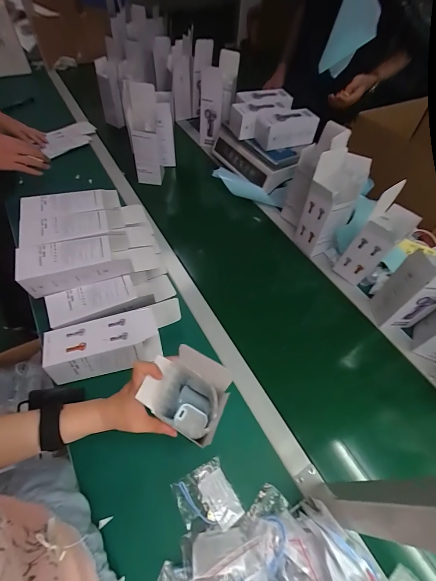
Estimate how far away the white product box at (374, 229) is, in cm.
60.8
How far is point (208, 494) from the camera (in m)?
0.426
